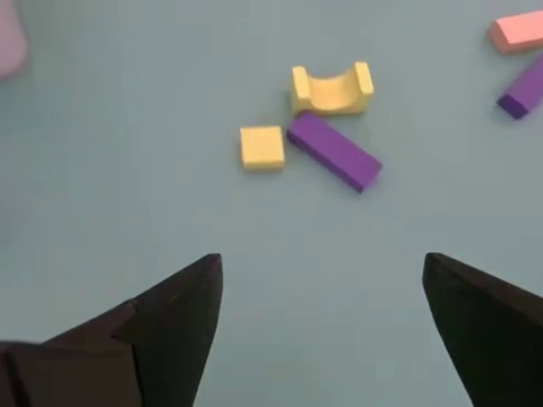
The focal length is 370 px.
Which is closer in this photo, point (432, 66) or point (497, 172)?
point (497, 172)

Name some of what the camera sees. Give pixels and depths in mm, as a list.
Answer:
- yellow square (261, 147): 273 mm
- purple bar (335, 149): 275 mm
- yellow-green arch (332, 92): 292 mm

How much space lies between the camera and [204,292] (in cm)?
8.7

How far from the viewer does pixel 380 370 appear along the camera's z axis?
0.24 m

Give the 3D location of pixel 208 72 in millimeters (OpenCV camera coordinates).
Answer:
(-53, -110, 310)

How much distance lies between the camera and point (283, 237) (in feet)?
0.88

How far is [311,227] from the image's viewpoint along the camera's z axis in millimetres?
270

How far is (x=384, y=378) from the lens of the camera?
239 millimetres

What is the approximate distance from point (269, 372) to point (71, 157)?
0.697 feet

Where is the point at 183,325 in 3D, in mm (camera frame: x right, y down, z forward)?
(-18, 25, 77)

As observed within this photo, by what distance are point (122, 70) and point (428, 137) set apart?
0.26 meters

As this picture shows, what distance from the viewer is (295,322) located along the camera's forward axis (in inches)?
9.78

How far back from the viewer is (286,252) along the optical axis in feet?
0.86

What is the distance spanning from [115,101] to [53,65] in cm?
6.3

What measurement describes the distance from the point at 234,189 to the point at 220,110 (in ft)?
0.23

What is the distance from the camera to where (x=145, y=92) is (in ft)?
0.99

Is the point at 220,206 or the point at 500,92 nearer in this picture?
the point at 220,206

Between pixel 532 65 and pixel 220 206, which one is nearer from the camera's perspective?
pixel 220 206
